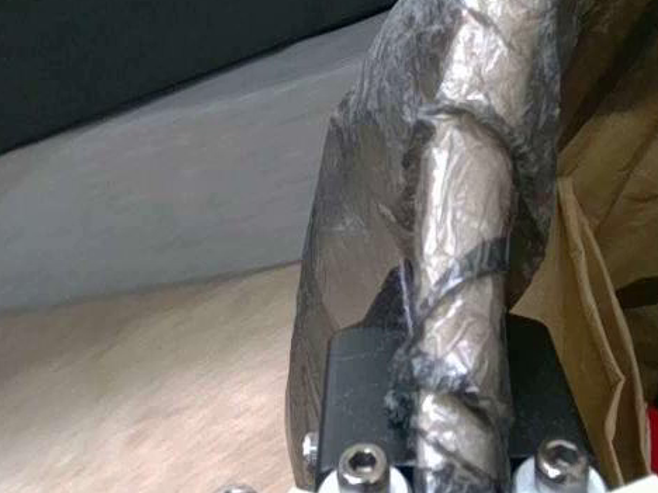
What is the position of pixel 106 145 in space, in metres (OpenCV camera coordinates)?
(-0.203, -0.069, 0.643)

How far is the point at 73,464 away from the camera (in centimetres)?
64.0

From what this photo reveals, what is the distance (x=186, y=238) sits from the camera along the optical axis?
71.6 centimetres

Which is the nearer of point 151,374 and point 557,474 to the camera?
point 557,474

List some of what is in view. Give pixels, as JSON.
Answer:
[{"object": "brown paper bag", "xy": [589, 304]}]

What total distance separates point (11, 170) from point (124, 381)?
18.0cm

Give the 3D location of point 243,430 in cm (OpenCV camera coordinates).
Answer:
(-7.7, 12.7, 63.7)

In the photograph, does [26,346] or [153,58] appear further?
[26,346]

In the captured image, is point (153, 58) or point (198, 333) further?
point (198, 333)

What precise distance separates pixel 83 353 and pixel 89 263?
0.229ft

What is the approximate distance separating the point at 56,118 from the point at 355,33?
0.27 metres

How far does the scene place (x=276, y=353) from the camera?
0.68 m

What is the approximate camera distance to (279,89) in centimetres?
63.6

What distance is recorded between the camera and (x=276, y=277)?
74.1 centimetres

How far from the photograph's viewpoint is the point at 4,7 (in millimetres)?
558

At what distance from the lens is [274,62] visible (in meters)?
0.65

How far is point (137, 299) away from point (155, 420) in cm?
12.8

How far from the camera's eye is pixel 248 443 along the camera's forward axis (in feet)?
2.07
